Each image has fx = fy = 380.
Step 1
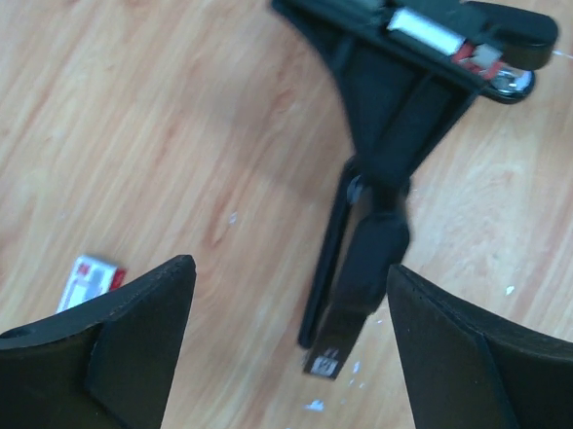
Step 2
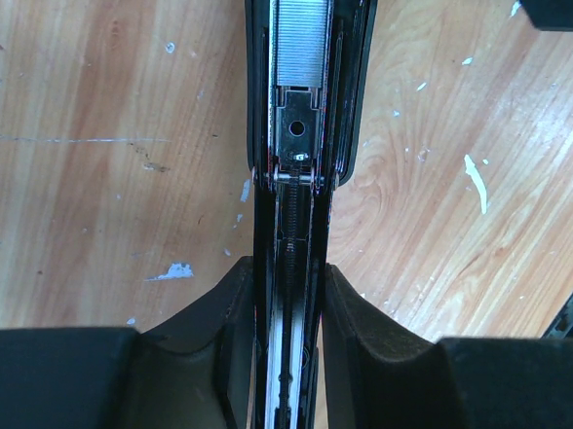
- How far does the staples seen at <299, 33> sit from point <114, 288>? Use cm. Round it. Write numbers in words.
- Eleven centimetres.
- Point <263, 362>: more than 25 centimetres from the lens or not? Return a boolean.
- False
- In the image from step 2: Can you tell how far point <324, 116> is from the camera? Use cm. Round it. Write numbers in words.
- Ten centimetres.
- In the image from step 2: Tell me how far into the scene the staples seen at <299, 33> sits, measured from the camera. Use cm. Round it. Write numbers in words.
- Ten centimetres.
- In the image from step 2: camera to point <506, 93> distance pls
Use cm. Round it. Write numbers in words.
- Sixteen centimetres.
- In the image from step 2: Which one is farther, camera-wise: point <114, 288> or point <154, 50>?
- Point <114, 288>.
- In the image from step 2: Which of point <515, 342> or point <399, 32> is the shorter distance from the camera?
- Point <515, 342>.
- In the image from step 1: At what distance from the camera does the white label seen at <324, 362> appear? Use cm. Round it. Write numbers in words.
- Twenty-four centimetres.
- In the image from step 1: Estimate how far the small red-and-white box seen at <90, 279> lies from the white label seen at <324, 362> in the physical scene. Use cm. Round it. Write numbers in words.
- Twenty-one centimetres.
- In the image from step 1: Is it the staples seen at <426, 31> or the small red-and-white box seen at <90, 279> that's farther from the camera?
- The small red-and-white box.
